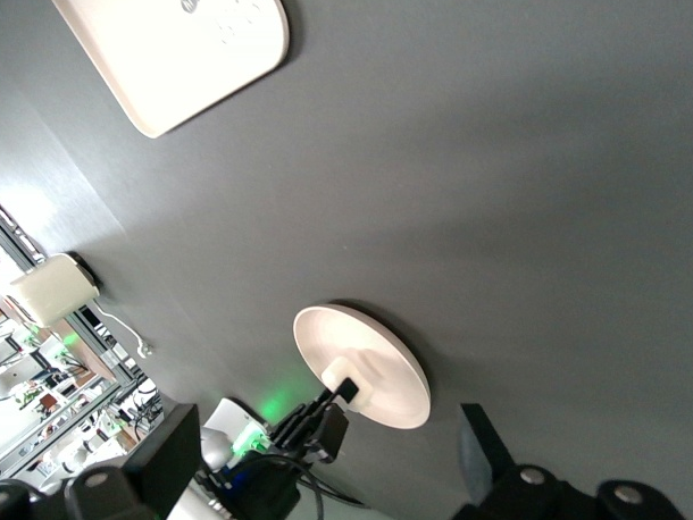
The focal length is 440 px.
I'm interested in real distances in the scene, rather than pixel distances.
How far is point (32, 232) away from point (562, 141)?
141.2 cm

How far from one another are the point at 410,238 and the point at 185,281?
0.504 meters

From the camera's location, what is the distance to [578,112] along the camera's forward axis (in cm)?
25.0

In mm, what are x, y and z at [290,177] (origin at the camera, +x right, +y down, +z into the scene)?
(-55, -81, 434)

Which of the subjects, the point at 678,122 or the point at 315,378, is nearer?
the point at 678,122

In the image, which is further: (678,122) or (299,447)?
(299,447)

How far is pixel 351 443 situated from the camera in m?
0.760

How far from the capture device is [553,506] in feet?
0.310

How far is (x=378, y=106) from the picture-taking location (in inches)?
12.84

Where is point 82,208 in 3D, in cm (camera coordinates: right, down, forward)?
(-51.9, -10.1, 86.2)

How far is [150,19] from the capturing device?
41.6 cm

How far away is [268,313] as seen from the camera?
645 mm

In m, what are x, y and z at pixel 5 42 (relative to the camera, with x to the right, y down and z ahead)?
(-0.490, -0.312, 0.633)

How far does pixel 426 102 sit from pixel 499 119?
52mm

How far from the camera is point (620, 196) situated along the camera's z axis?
0.263 m

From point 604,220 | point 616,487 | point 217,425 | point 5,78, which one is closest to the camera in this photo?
point 616,487

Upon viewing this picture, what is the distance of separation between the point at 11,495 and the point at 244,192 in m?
0.417

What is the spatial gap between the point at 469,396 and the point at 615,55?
357 mm

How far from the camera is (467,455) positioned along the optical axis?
136mm

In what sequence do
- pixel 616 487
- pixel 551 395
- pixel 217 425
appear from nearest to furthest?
pixel 616 487
pixel 551 395
pixel 217 425

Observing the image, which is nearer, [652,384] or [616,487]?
[616,487]

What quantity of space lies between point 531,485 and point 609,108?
22.0cm

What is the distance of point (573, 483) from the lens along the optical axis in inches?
17.89
